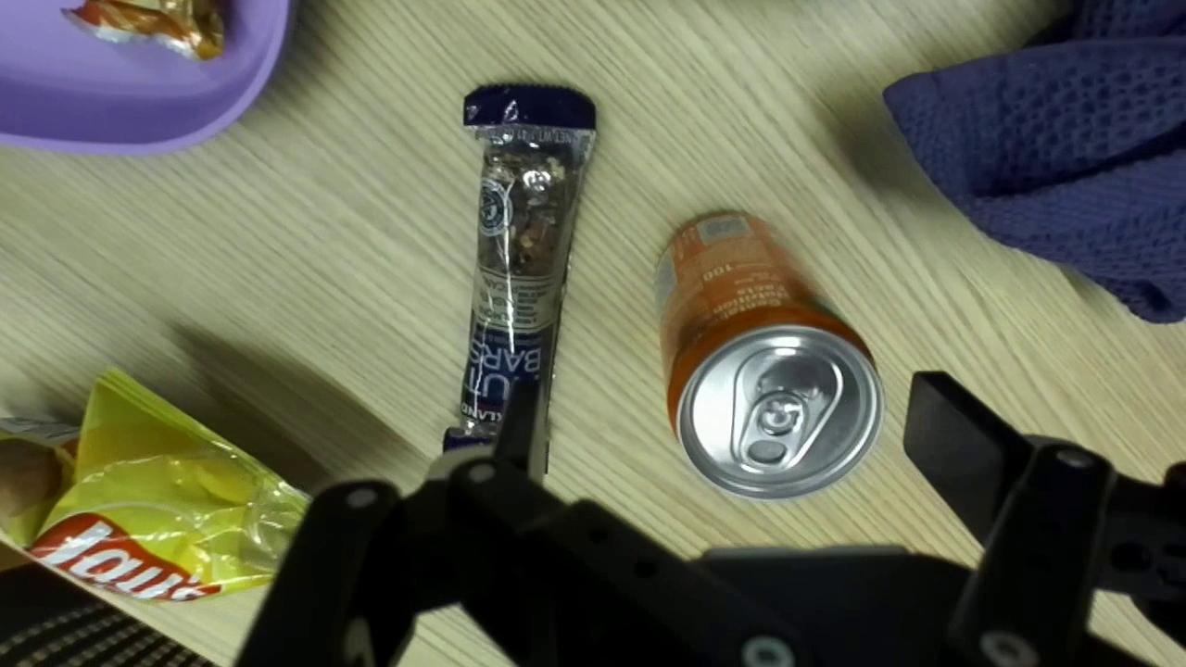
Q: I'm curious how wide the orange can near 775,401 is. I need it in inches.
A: Around 2.0 inches across.
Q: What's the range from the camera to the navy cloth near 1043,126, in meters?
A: It's roughly 0.202 meters from the lens.
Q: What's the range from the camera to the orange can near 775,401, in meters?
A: Around 0.176 meters.
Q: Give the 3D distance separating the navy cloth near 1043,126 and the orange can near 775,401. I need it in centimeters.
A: I'd say 12.0 centimeters.
